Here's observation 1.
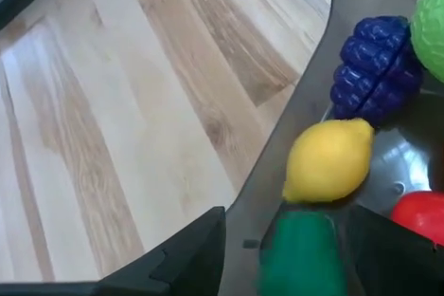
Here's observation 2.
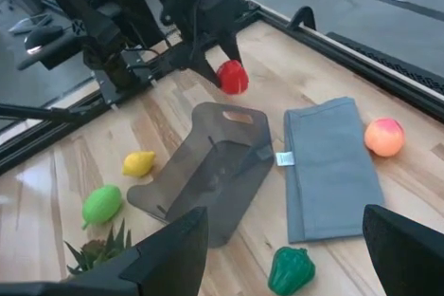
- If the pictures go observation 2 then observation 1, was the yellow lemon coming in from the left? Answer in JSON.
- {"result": "yes"}
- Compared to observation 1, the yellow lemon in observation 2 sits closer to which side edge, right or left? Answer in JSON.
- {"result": "left"}
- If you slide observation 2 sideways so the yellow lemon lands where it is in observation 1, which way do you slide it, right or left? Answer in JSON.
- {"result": "right"}
